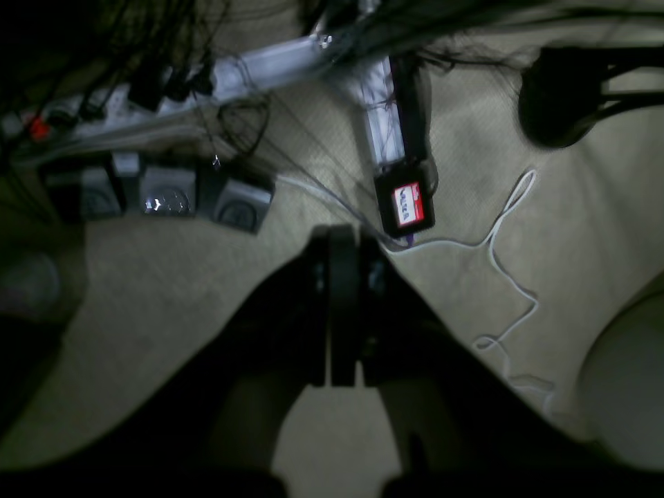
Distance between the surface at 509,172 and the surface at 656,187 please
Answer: 14.4 cm
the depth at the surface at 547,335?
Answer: 35.2 cm
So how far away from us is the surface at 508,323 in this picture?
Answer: 34.0 cm
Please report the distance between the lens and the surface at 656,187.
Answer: 31.5 cm
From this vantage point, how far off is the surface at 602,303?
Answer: 35.1 cm
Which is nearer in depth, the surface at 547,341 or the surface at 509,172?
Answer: the surface at 509,172
